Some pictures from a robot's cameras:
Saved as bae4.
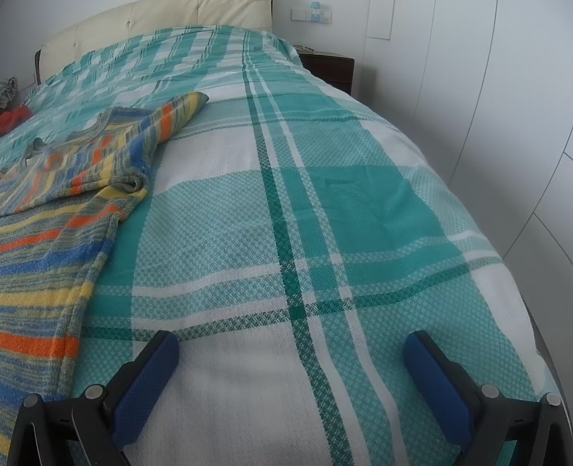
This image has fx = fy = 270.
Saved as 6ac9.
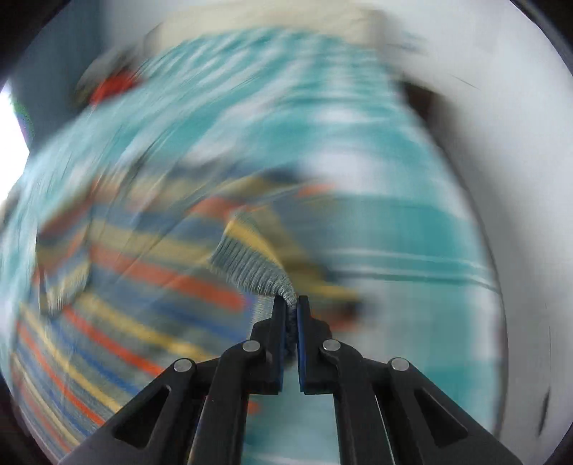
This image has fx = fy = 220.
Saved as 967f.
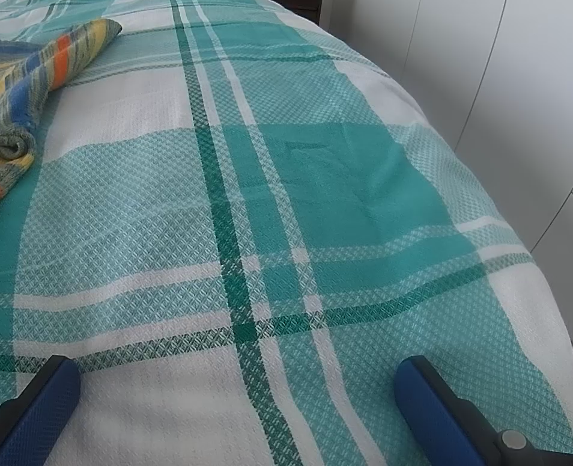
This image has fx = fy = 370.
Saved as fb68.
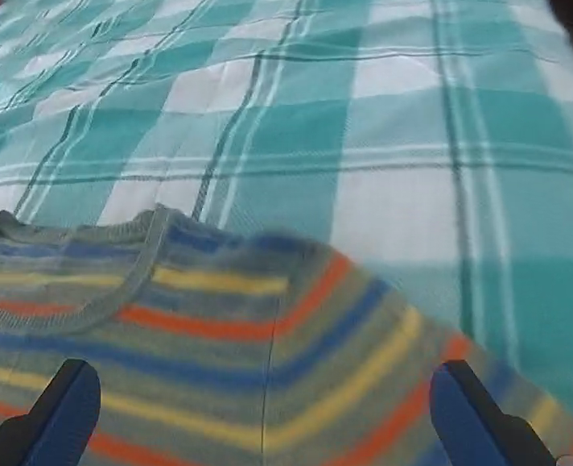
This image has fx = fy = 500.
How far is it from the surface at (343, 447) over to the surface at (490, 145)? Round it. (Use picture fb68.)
about 22 cm
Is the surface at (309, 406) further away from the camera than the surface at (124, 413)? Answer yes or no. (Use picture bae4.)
yes
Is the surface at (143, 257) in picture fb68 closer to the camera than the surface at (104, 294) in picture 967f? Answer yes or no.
no
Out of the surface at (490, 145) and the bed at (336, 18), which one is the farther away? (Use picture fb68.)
the bed at (336, 18)
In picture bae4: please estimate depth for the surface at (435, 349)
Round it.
about 7 cm
